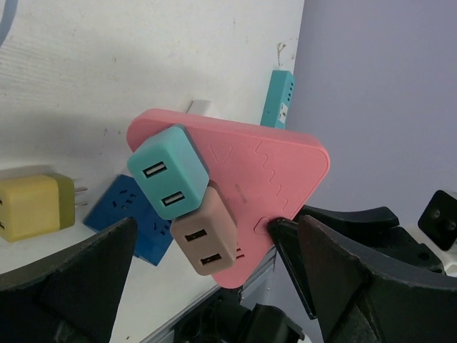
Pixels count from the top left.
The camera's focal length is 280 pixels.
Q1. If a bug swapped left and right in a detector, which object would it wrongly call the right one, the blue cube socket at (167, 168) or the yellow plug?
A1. The yellow plug.

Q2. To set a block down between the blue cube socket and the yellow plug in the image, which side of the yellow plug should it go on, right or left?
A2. Right.

